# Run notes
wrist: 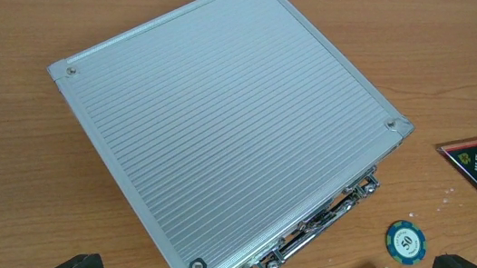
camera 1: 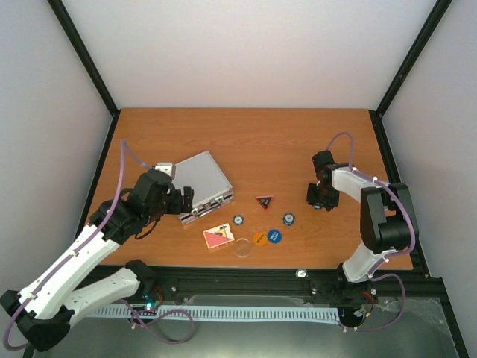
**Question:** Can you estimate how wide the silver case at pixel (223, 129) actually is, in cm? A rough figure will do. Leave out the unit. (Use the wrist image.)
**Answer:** 20

